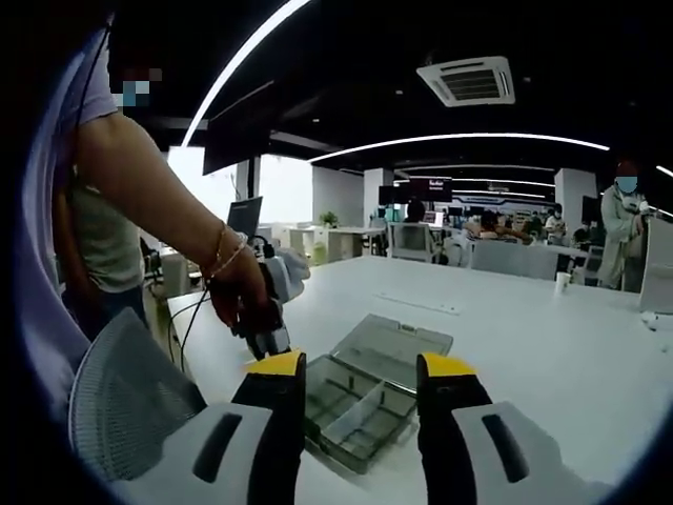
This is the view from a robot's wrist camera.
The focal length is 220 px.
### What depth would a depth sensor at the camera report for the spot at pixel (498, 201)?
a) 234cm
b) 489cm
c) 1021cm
b

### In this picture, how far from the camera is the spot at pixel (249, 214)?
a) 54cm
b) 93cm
b

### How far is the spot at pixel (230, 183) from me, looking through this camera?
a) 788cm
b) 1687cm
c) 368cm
c

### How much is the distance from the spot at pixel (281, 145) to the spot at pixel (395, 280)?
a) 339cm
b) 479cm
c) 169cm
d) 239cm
b

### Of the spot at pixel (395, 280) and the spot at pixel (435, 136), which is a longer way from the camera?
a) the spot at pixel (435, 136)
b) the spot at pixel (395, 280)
a

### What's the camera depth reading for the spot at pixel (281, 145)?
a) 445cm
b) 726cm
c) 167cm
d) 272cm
a

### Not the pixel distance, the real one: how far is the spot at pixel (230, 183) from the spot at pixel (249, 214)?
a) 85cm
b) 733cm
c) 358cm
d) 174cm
c

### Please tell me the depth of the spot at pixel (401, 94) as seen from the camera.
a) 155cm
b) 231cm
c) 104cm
b

